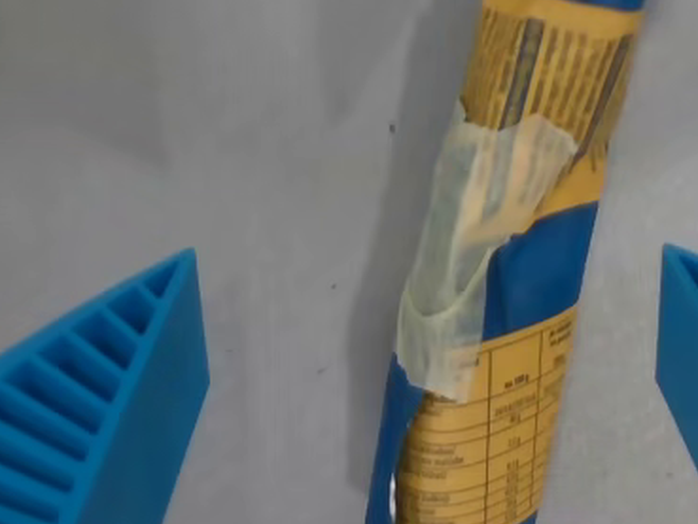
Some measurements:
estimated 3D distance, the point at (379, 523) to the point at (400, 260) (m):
0.056
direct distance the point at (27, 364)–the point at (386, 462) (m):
0.130
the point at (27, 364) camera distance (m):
0.115
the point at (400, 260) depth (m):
0.248
